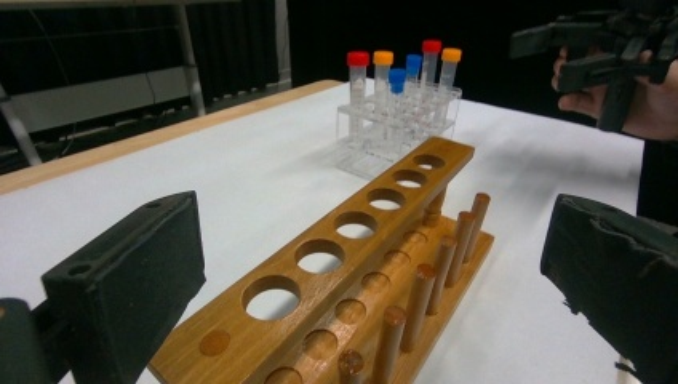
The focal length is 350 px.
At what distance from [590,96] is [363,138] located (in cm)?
24.4

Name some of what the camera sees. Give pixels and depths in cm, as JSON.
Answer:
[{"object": "rack", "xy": [352, 264], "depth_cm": 15.5}]

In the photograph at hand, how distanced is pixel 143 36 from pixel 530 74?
6.558 ft

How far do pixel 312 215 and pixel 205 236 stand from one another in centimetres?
9.7

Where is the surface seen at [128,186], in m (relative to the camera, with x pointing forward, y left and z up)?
(0.365, 0.223, 0.007)

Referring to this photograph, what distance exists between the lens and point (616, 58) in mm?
281

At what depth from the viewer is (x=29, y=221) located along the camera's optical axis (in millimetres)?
312

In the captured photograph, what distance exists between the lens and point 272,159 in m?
0.424

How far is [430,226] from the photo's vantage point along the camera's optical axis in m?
0.291

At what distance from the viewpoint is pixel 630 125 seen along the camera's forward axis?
14.60 inches

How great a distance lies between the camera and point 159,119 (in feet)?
6.961

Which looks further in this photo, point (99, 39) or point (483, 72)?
point (99, 39)

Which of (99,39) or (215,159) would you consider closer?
(215,159)

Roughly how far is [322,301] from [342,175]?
265 mm

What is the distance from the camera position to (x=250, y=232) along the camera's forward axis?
1.004 feet

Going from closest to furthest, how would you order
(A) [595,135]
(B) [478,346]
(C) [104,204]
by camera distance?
(B) [478,346]
(C) [104,204]
(A) [595,135]

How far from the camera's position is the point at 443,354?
0.211 m

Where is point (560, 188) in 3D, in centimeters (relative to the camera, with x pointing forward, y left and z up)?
(37.9, -24.3, 0.5)
